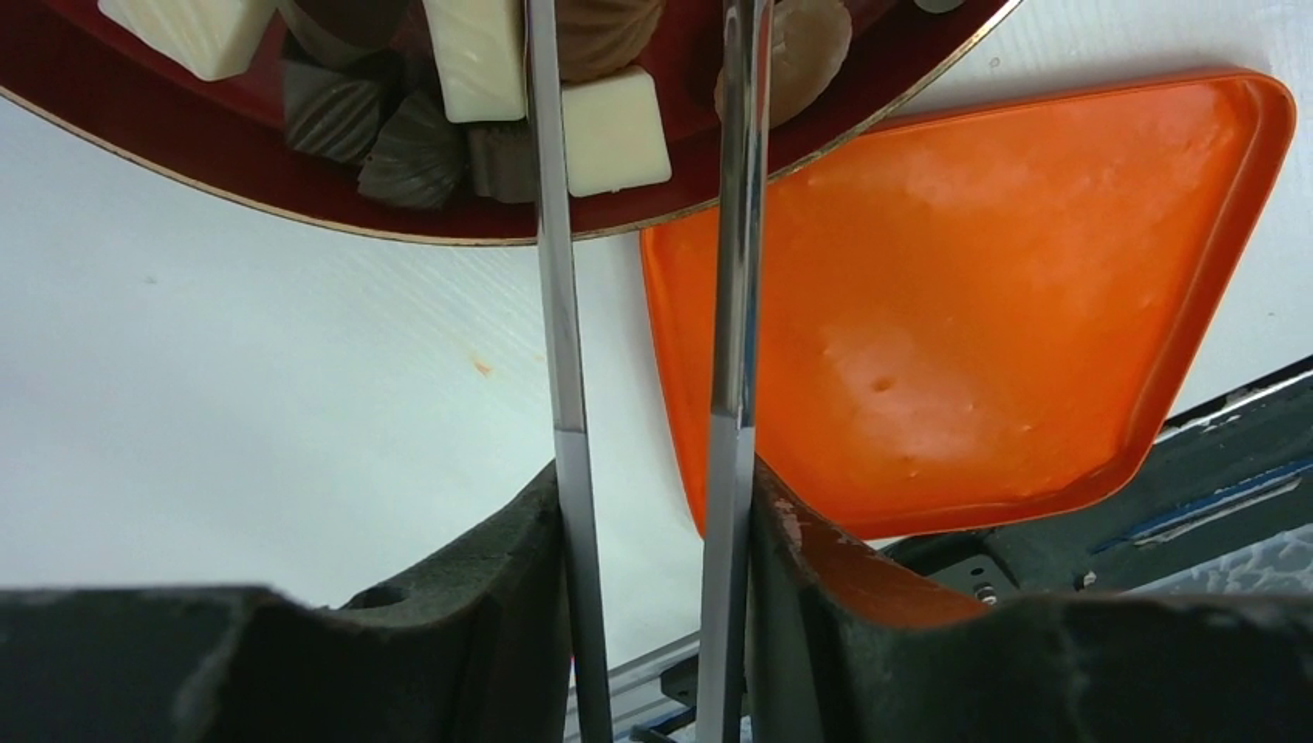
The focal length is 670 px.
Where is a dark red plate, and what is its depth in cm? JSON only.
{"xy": [194, 127], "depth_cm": 16.3}
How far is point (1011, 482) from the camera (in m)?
0.288
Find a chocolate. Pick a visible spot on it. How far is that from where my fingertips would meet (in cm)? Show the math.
Where the fingertips would meet: at (658, 457), depth ~ 14.9 cm
Chocolate: at (417, 161), depth ~ 15.7 cm
Ahead = object depth - fingertip depth = 15.7 - 14.9 = 0.8 cm
Right of the fingertips ~ -5.7 cm
Down from the fingertips ~ -6.9 cm
Total distance = sqrt(ahead**2 + right**2 + down**2) = sqrt(0.8**2 + (-5.7)**2 + (-6.9)**2) = 9.0 cm
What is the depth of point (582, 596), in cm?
11.1
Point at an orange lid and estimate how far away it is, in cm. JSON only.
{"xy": [1005, 246], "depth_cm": 21.0}
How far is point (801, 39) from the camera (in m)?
0.152
